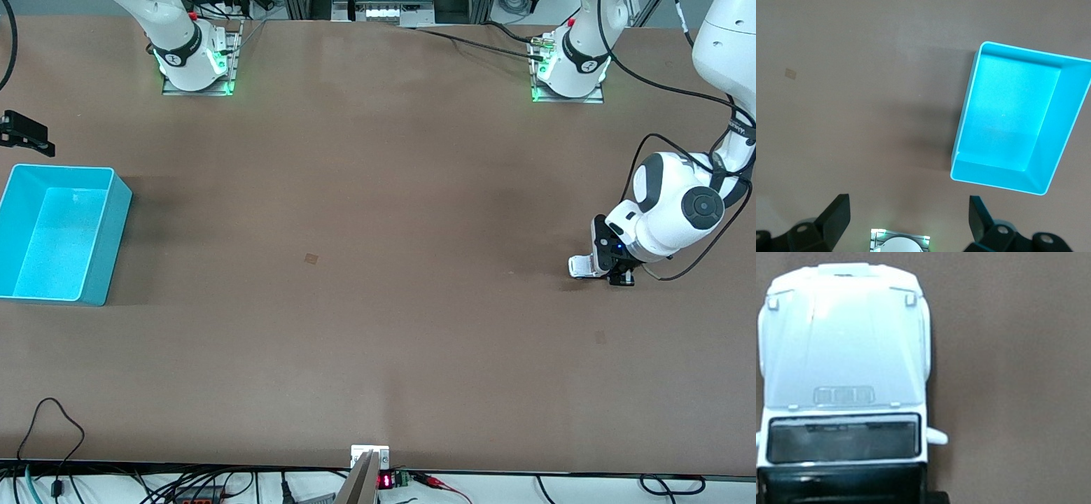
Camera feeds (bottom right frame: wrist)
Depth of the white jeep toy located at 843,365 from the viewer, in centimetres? around 13.4 cm
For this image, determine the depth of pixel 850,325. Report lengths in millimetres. around 134 mm
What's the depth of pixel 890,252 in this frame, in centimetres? around 15.9 cm
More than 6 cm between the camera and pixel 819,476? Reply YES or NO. YES
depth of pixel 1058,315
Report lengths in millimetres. around 169 mm
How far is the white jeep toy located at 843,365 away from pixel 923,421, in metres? around 0.027 m
